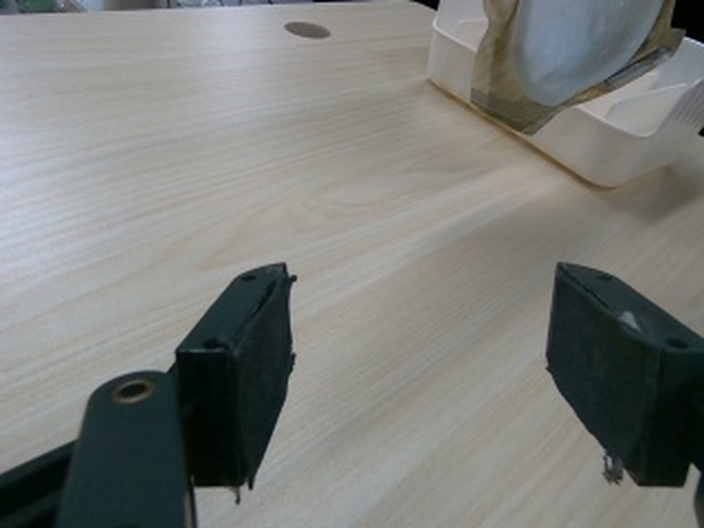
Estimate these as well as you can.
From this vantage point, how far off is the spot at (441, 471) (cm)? 17.7 cm.
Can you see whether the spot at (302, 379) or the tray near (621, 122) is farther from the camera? The tray near (621, 122) is more distant.
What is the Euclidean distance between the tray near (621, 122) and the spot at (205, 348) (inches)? My estimate is 14.0 in.
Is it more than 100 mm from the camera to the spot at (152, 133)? yes
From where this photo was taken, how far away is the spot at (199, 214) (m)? Its depth is about 0.264 m.
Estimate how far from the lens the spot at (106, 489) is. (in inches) Estimated at 2.0 in.
